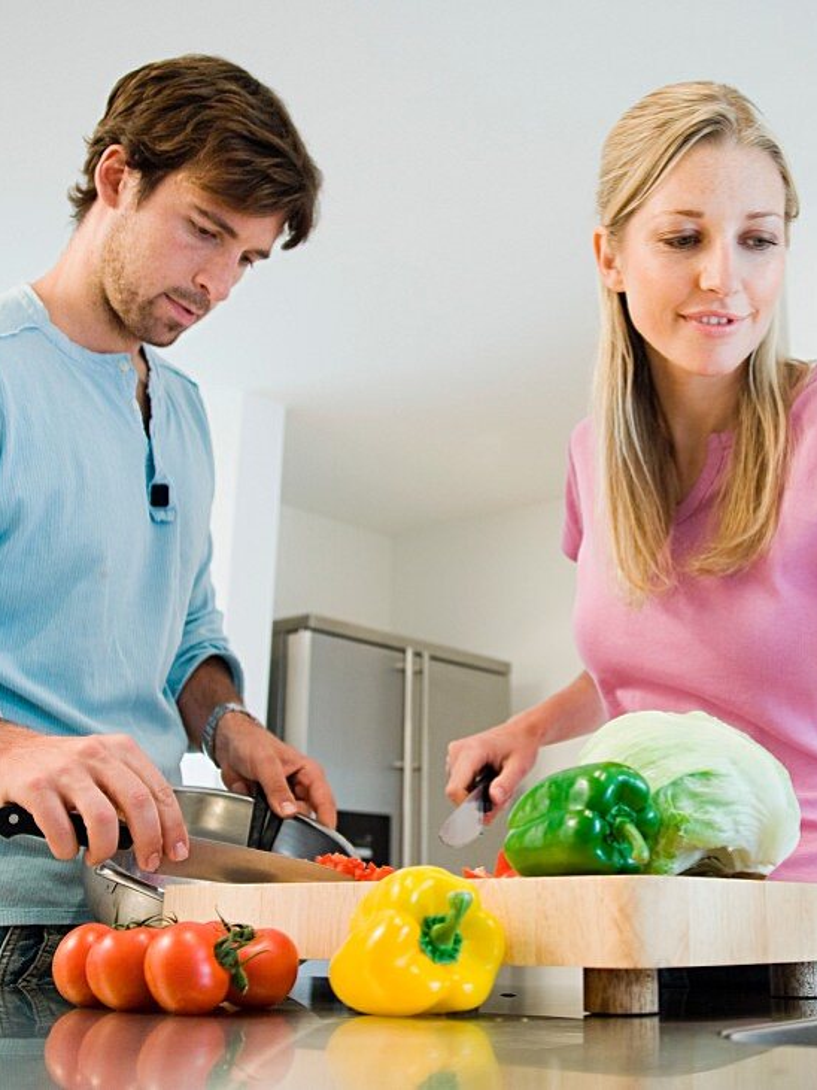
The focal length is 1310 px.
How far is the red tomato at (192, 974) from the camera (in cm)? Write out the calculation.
Edges: (186, 921), (186, 1015)
True size ≈ 6.4 cm
Size in the image = 1015 − 921 = 94 px
Distance = focal length × true size ÷ size in the image = 1310 × 6.4 ÷ 94 = 89.2 cm
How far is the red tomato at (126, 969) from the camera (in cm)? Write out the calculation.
Edges: (122, 929), (122, 1011)
True size ≈ 5.8 cm
Size in the image = 1011 − 929 = 82 px
Distance = focal length × true size ÷ size in the image = 1310 × 5.8 ÷ 82 = 92.7 cm
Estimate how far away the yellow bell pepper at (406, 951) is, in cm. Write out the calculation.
Edges: (330, 960), (505, 959)
True size ≈ 11.6 cm
Size in the image = √((505 − 330)² + (960 − 959)²) = 175 px
Distance = focal length × true size ÷ size in the image = 1310 × 11.6 ÷ 175 = 86.8 cm
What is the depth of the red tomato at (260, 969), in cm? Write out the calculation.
Edges: (264, 928), (264, 1010)
True size ≈ 5.8 cm
Size in the image = 1010 − 928 = 82 px
Distance = focal length × true size ÷ size in the image = 1310 × 5.8 ÷ 82 = 92.7 cm
